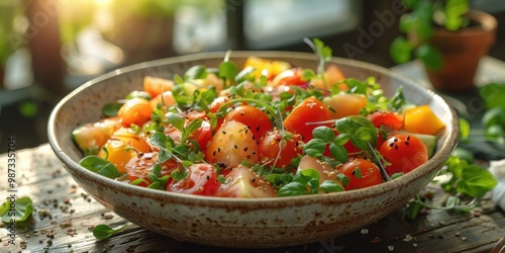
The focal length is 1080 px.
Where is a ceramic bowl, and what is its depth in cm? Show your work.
Location: (242, 213)
Opposite edges: (55, 152), (430, 179)
Span in the image = √((430 − 55)² + (179 − 152)²) = 376 px
Actual span ≈ 23.0 cm
Distance = focal length × actual span ÷ span in the image = 1080 × 23.0 ÷ 376 = 66.1 cm
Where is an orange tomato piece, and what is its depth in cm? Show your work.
Location: (421, 120)
Opposite edges: (403, 115), (444, 127)
Span in the image = √((444 − 403)² + (127 − 115)²) = 43 px
Actual span ≈ 3.0 cm
Distance = focal length × actual span ÷ span in the image = 1080 × 3.0 ÷ 43 = 75.3 cm
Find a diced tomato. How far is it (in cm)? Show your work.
Location: (245, 184)
Opposite edges: (221, 184), (275, 189)
Span in the image = √((275 − 221)² + (189 − 184)²) = 54 px
Actual span ≈ 3.3 cm
Distance = focal length × actual span ÷ span in the image = 1080 × 3.3 ÷ 54 = 66.0 cm
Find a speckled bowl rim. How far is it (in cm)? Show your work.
Location: (257, 202)
Opposite edges: (51, 139), (453, 148)
Span in the image = √((453 − 51)² + (148 − 139)²) = 402 px
Actual span ≈ 25.2 cm
Distance = focal length × actual span ÷ span in the image = 1080 × 25.2 ÷ 402 = 67.7 cm
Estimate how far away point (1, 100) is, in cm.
124.9
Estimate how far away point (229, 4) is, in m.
1.329
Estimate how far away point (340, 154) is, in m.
0.697
